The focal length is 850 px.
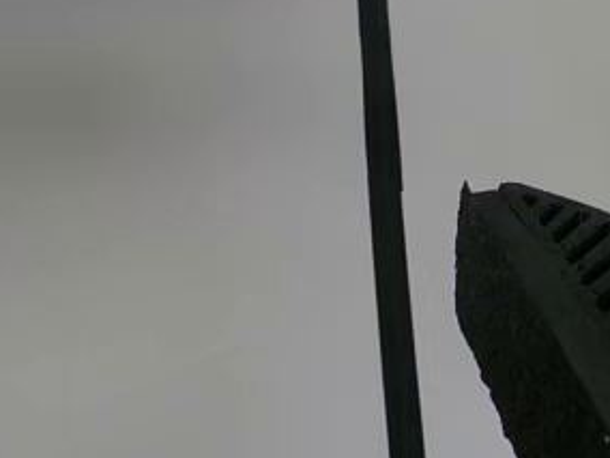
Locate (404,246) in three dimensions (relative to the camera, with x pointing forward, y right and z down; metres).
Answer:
(0.467, 0.053, 0.009)

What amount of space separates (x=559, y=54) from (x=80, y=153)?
0.295m

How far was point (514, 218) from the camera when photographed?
0.106 metres

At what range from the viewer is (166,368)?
16.85 inches

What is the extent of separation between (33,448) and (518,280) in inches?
14.23

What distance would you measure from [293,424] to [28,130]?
0.707 feet

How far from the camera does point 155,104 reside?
1.569 ft

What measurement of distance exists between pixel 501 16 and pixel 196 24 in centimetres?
19.0

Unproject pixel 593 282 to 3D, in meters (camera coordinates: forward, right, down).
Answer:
(0.094, 0.031, 0.006)

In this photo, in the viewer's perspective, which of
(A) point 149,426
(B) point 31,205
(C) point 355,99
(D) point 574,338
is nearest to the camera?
(D) point 574,338

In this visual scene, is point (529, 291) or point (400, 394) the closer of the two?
point (529, 291)

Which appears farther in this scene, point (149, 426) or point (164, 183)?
point (164, 183)

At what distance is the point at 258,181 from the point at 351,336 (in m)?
0.098

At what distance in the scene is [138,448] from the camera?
1.357 feet

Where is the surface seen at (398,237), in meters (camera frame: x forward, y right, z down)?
(0.469, 0.050, 0.004)

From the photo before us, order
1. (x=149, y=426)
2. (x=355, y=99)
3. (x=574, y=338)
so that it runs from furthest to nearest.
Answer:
(x=355, y=99) > (x=149, y=426) > (x=574, y=338)

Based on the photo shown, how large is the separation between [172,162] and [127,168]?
0.083 ft

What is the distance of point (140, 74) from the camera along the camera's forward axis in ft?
1.587

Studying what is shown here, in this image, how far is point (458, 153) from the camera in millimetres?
490

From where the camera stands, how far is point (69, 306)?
0.432 meters

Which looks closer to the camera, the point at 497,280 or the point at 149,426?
the point at 497,280

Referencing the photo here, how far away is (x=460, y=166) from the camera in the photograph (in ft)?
1.601

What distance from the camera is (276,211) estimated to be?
46.4 cm
